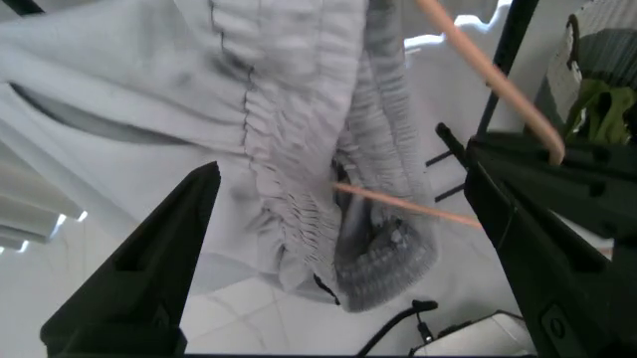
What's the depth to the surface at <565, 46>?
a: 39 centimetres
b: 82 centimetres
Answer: b
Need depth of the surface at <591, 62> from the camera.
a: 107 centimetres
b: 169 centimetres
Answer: a
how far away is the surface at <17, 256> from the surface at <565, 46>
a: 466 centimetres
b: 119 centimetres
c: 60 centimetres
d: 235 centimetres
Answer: d
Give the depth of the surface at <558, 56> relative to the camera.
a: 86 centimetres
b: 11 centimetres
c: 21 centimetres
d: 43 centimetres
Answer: a
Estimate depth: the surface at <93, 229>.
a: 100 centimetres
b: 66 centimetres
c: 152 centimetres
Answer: c
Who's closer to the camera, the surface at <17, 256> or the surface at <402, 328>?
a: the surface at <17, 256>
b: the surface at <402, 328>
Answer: b
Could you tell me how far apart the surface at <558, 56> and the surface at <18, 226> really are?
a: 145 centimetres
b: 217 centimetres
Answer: b
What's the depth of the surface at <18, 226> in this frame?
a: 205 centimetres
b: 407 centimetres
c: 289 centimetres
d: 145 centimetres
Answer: d
